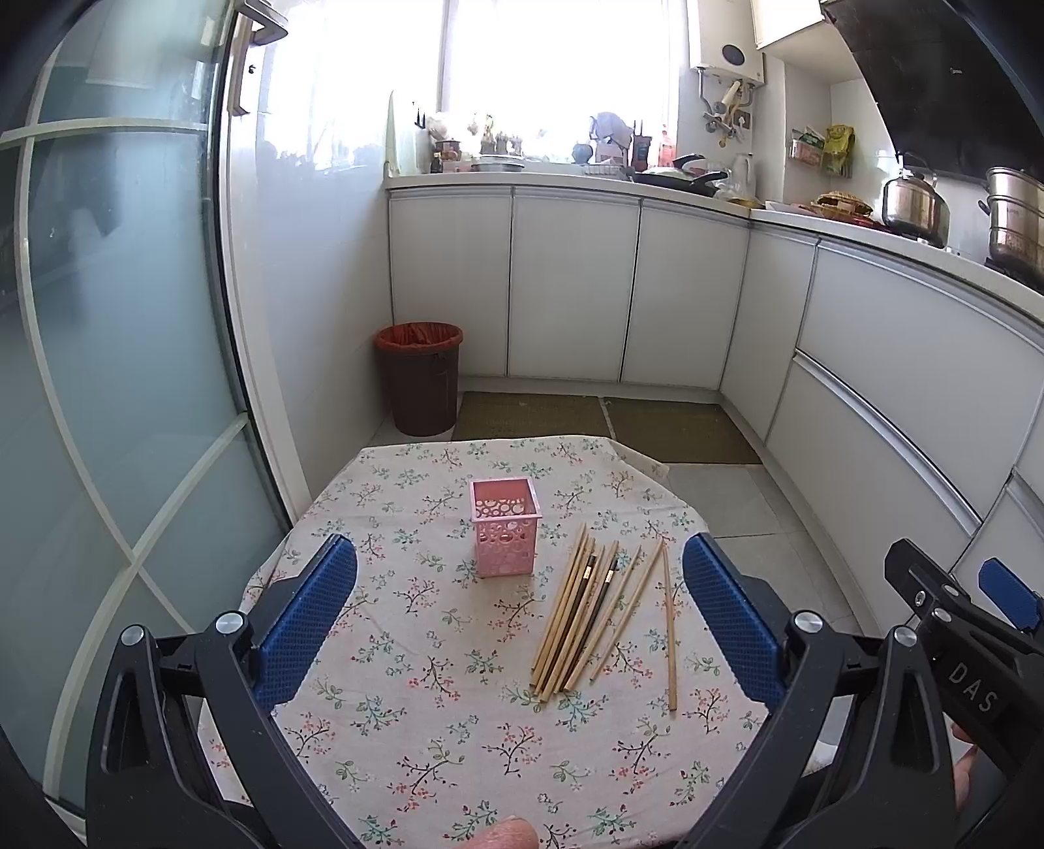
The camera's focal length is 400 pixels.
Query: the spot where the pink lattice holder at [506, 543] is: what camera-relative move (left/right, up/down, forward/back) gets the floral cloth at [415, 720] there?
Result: 3.3 in right, 6.0 in up and 5.4 in forward.
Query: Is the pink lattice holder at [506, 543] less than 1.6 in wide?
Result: No.
